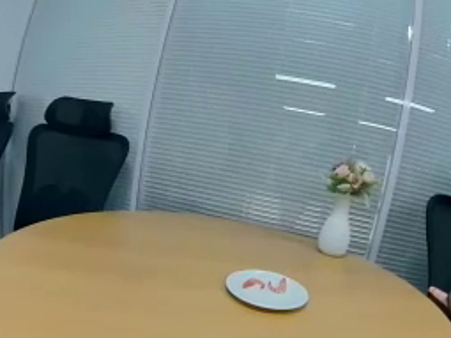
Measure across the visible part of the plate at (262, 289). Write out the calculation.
Physical size ≈ 15.2 cm
Opposite edges: (226, 284), (308, 296)
Size in the image = √((308 − 226)² + (296 − 284)²) = 83 px
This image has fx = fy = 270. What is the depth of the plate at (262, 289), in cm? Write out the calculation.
Distance from the camera = focal length × physical size ÷ size in the image = 270 × 15.2 ÷ 83 = 49.4 cm
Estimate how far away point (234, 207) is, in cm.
110.1
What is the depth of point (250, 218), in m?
1.094
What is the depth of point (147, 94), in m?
1.081
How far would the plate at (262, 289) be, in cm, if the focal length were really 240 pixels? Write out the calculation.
Distance from the camera = focal length × physical size ÷ size in the image = 240 × 15.2 ÷ 83 = 44.0 cm
